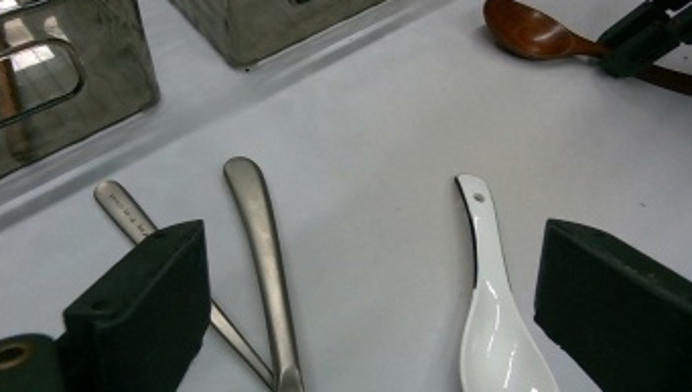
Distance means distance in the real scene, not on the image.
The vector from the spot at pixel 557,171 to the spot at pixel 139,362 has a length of 252 mm.
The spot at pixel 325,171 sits 232 mm from the camera.
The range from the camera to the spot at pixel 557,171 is 260 mm.
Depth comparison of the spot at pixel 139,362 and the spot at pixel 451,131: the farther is the spot at pixel 451,131.
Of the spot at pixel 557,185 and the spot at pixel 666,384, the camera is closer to the spot at pixel 666,384.
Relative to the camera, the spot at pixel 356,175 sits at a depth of 234 mm.
